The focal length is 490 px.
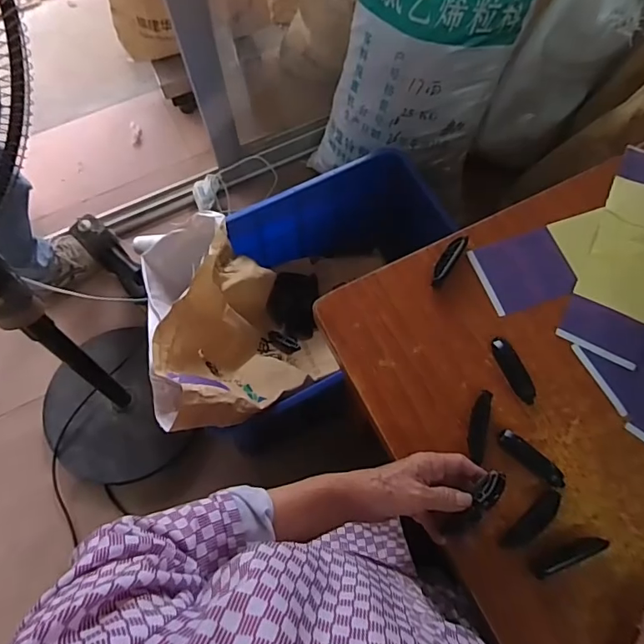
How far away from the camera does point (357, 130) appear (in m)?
1.132

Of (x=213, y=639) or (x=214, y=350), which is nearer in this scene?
(x=213, y=639)

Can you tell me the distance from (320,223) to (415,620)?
2.883 feet

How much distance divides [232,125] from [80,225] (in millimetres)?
444

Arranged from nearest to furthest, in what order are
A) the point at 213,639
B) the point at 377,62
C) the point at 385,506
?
the point at 213,639
the point at 385,506
the point at 377,62

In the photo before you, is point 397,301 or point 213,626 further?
point 397,301

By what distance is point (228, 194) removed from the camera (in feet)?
4.279

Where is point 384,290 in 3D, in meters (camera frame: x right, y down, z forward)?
(0.077, -0.039, 0.607)

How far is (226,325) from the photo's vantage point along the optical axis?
899 millimetres

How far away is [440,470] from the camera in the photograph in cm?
48.6

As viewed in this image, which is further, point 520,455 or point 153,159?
point 153,159

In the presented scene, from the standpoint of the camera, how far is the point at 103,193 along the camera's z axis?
1406 millimetres

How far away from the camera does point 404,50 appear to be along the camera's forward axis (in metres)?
0.972

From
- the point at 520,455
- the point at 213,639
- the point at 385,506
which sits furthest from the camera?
the point at 520,455

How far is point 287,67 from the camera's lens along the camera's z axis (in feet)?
4.744

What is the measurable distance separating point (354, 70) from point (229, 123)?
0.347 metres

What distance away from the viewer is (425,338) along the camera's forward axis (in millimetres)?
584

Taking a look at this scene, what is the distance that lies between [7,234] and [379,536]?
0.905 m

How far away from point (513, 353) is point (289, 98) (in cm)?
120.5

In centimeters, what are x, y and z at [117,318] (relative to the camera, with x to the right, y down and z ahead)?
(-51.4, -0.9, 123.0)

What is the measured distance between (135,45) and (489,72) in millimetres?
941

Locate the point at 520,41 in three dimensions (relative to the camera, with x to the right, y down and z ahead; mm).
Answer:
(413, -585, 1022)

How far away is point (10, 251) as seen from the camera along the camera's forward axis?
0.989m
